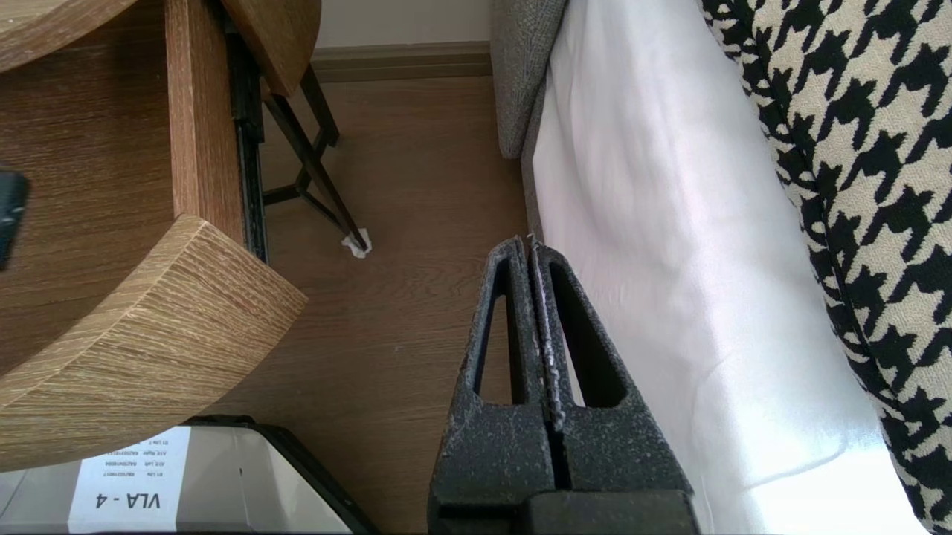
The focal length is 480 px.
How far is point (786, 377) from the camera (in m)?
0.196
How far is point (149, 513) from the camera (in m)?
0.454
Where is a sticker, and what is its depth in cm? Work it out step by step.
Pixel: (127, 493)
Edge pixels: (76, 480), (182, 478)
Span in the image = sqrt((182 - 76)**2 + (480 - 478)**2) = 106 px
Actual span ~ 10.5 cm
Distance = focal length * actual span / span in the image = 480 * 10.5 / 106 = 47.5 cm
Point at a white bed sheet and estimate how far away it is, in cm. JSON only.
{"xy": [669, 216], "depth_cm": 23.5}
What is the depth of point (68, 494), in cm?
46.0
